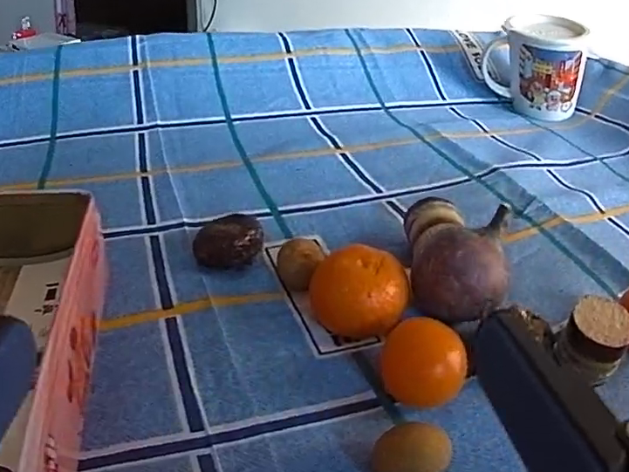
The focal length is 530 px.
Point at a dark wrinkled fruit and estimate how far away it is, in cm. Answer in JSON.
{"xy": [227, 242], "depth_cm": 27.5}
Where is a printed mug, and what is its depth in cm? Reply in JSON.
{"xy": [542, 72], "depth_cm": 48.2}
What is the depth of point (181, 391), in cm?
20.4
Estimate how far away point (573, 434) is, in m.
0.064
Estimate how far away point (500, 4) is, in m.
1.176
